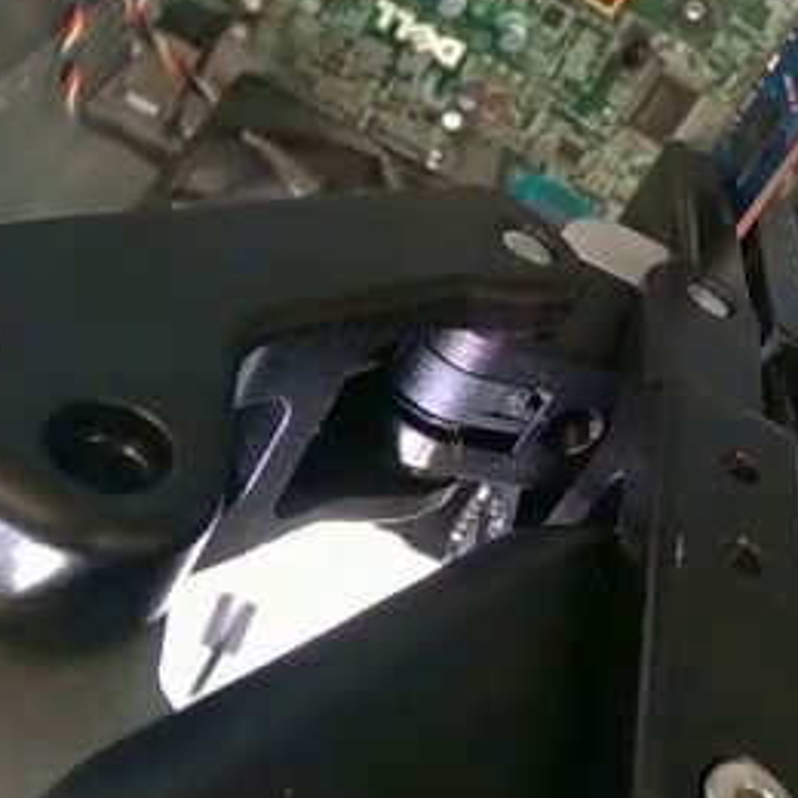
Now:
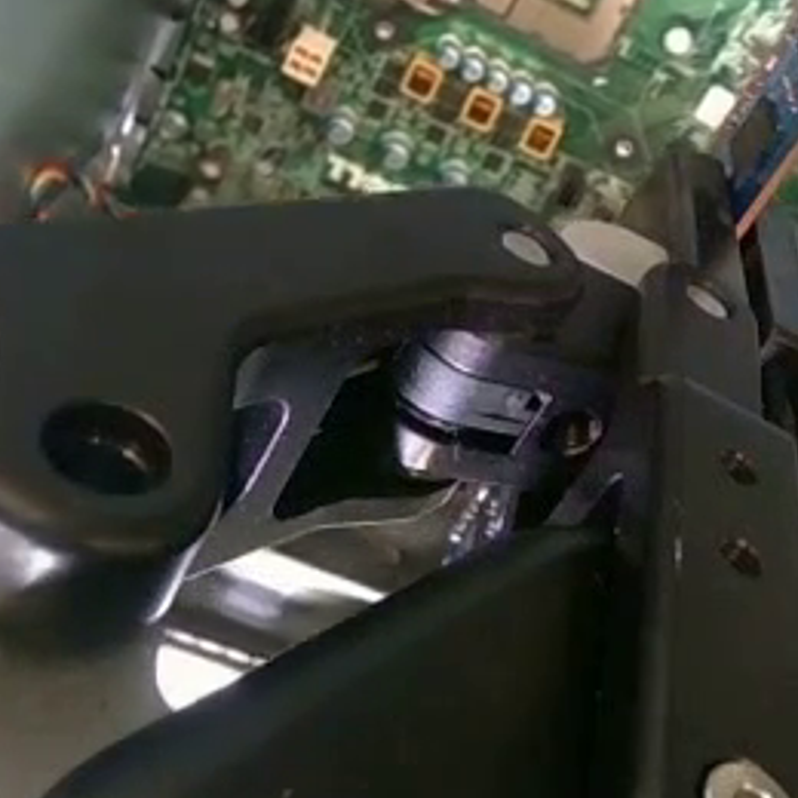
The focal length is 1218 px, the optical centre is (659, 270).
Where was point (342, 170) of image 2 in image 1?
[391, 17]
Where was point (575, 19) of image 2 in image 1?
out of view
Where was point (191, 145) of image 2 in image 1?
out of view
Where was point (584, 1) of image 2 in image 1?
out of view
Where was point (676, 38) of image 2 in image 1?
out of view
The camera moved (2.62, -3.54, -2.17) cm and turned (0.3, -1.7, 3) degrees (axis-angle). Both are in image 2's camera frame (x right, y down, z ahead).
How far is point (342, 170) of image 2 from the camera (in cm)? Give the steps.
Match in image 1: (391, 17)
Lens distortion: small
With the camera's turn undone = (391, 17) rotated by (-0.3, 1.7, -3) degrees = (416, 39)
Disparity in y = 39 - 170 = -131 px
Pixels from centre = 39 - 270 = -231 px
Depth = (focal length * move down - pixels from centre * move ahead) / disparity = (1218 * (-3.54) - (-231) * (-2.17)) / (-131) = (-4311.72 - 501.27) / (-131) = -4812.99 / (-131) = 36.7 cm
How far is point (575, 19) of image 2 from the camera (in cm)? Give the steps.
Match in image 1: out of view, so can't triangulate
Depth: about 33.5 cm
